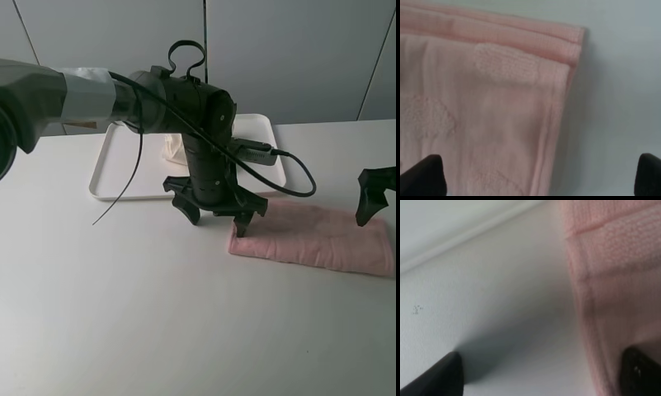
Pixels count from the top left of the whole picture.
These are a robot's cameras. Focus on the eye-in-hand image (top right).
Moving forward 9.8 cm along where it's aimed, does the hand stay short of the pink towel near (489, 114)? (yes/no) no
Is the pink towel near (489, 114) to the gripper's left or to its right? The side of the gripper that the pink towel near (489, 114) is on is the left.
